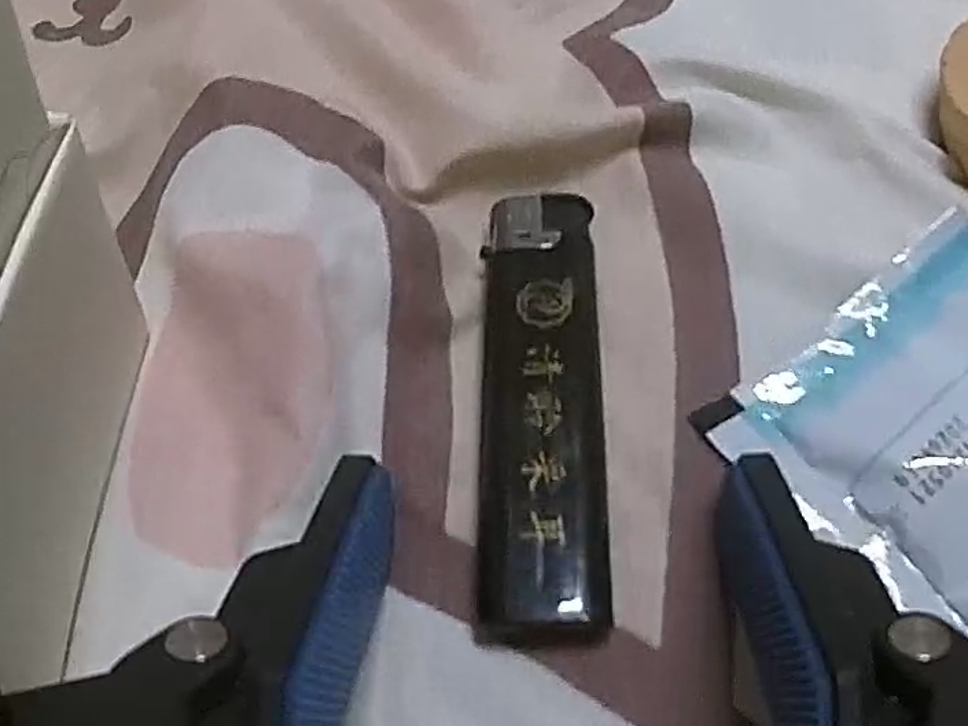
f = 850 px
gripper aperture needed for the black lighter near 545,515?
about 0.7 in
